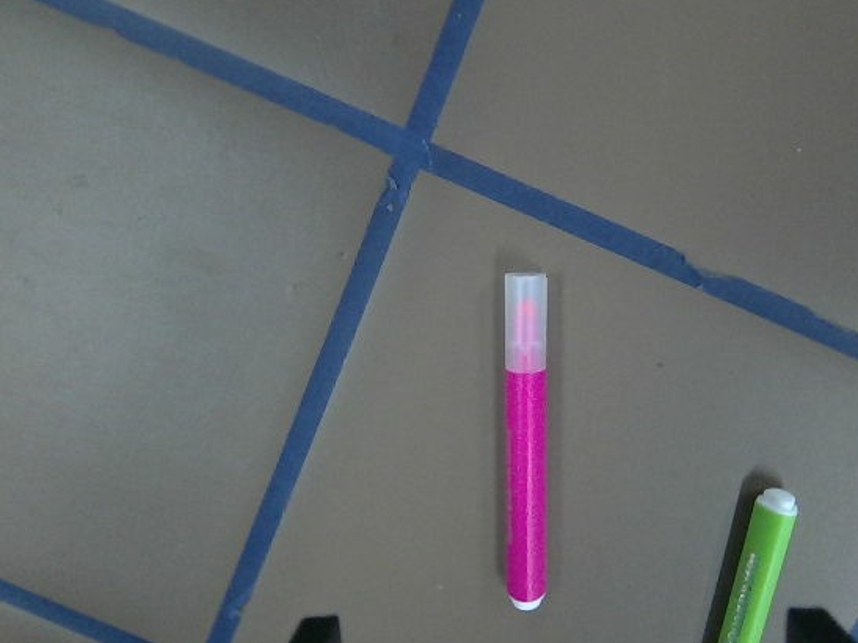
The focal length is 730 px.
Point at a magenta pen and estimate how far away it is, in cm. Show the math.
Location: (524, 287)
Endpoints: (526, 273), (526, 609)
Apparent size = 609 - 273 = 336 px
True size ≈ 13.2 cm
Depth = focal length * true size / apparent size = 730 * 13.2 / 336 = 28.7 cm
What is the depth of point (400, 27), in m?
0.253
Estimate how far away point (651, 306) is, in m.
0.270
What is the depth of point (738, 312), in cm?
26.8
